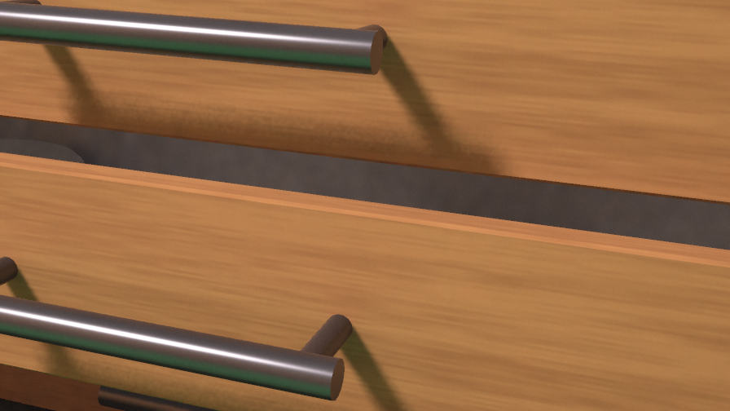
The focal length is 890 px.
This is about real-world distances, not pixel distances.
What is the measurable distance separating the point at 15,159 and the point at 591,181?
178 millimetres

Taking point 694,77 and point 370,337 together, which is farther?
point 370,337

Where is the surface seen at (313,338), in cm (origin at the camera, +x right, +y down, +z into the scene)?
(-1.4, 3.6, 24.1)

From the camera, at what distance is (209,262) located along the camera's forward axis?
0.868 feet

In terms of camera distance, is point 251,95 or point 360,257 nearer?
point 360,257

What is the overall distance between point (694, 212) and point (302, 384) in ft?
0.713

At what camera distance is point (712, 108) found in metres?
0.230

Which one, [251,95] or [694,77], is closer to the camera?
[694,77]

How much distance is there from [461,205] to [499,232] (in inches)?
6.60

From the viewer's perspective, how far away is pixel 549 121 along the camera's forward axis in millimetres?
244

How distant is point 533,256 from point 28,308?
5.49 inches

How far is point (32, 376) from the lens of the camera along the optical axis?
16.72 inches

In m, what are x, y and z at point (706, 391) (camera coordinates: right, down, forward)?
(0.088, 0.048, 0.229)

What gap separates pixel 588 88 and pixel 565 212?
0.157m

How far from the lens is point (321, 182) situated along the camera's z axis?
421mm

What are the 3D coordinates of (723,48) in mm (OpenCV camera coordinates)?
(91, -40, 226)

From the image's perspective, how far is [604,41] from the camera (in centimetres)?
23.4

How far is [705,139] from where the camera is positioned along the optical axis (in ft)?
0.764

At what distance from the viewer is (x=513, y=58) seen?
0.242 m

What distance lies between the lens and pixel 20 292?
0.290 meters

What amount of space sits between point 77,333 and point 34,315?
15mm
